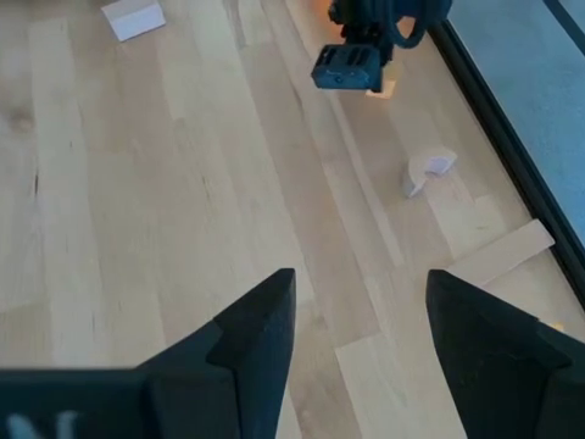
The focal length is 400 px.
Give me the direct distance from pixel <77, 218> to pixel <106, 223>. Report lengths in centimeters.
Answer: ~3.0 centimeters
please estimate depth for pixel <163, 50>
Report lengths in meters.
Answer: The depth is 0.488 meters.
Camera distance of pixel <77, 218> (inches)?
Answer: Around 16.0 inches.
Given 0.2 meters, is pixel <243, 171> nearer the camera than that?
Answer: no
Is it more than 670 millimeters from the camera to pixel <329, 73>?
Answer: no
